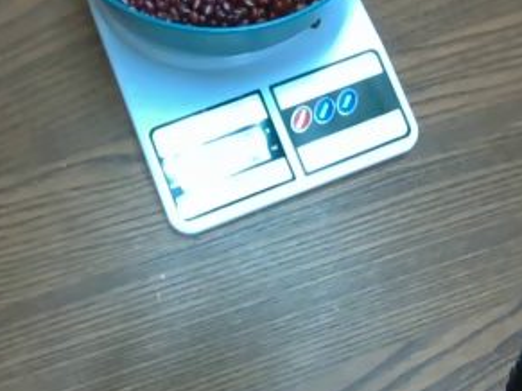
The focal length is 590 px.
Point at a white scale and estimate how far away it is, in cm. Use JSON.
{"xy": [261, 124], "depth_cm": 33.0}
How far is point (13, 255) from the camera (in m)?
0.327
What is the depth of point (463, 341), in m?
0.320
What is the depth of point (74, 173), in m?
0.340
